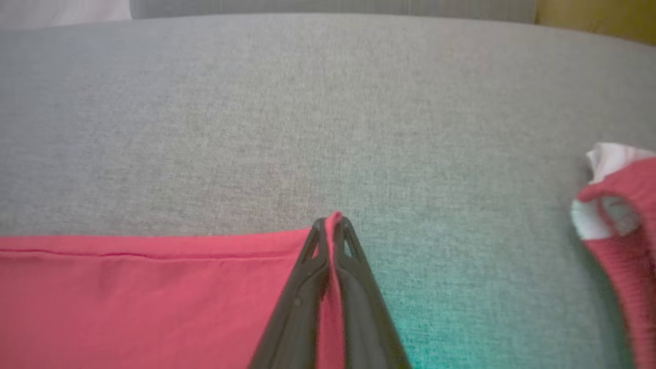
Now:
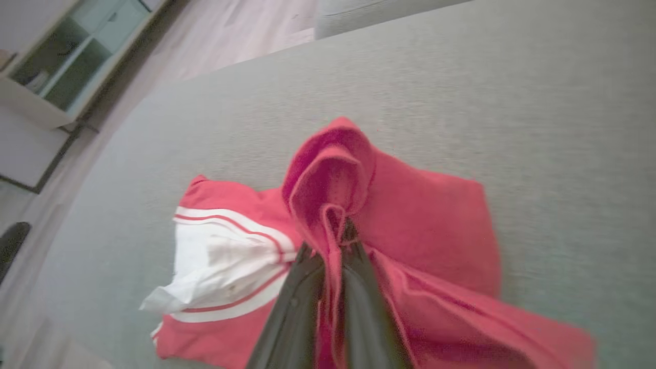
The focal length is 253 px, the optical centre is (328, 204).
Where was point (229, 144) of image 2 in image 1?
out of view
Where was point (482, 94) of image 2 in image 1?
[286, 218]
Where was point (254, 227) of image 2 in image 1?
out of view
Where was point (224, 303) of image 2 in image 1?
out of view
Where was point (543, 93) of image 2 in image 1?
[381, 234]
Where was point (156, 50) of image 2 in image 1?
out of view
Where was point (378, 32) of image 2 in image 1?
[167, 35]
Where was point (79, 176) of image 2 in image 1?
out of view
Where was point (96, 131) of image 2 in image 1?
out of view
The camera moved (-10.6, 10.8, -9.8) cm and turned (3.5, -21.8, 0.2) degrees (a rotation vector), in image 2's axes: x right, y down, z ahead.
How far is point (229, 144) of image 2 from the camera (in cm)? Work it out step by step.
In image 1: out of view, so can't triangulate
Depth by eye: about 31.6 cm
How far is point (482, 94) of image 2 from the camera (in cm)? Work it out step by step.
In image 1: (286, 218)
Lens distortion: small
Without the rotation = (286, 218) rotated by (-3.5, 21.8, -0.2) degrees = (384, 234)
Parallax in y = 234 - 94 = 140 px
Pixels from centre = 234 - 204 = 30 px
Depth = (focal length * move down - pixels from centre * move ahead) / parallax = (253 * 10.8 - 30 * (-9.8)) / 140 = (2732.4 - (-294)) / 140 = 3026.4 / 140 = 21.6 cm
